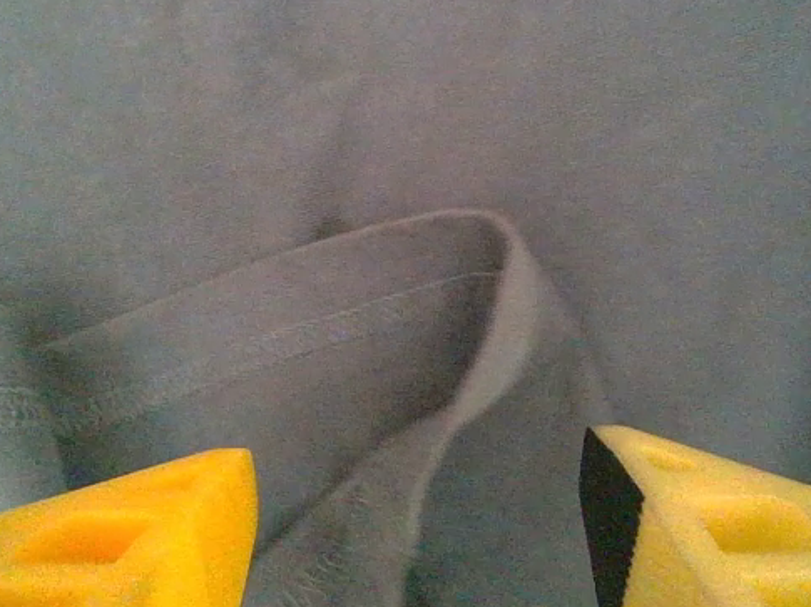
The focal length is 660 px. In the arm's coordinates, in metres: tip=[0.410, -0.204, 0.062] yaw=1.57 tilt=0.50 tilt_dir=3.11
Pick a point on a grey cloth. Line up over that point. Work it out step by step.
Grey cloth: at (400, 375)
Where the gripper would land: (415, 396)
Error right in the image ≈ -0.003 m
Error up in the image ≈ 0.004 m
Image right, in the arm's axes = (cos(yaw), sin(yaw)) = (cos(1.57), sin(1.57)) = (0.001, 1.000)
Image up, in the arm's axes = (-sin(yaw), cos(yaw)) = (-1.000, 0.001)
Move = error right × image right + error up × image up = -0.003 × (0.001, 1.000) + 0.004 × (-1.000, 0.001) = (-0.004, -0.003) m
New position = tip + move = (0.410, -0.204) + (-0.004, -0.003) = (0.406, -0.207) m
Distance to move = √((-0.004)² + (-0.003)²) = 0.005 m
Already lined up (within 0.02 m)? 0.005 < 0.02, so yes
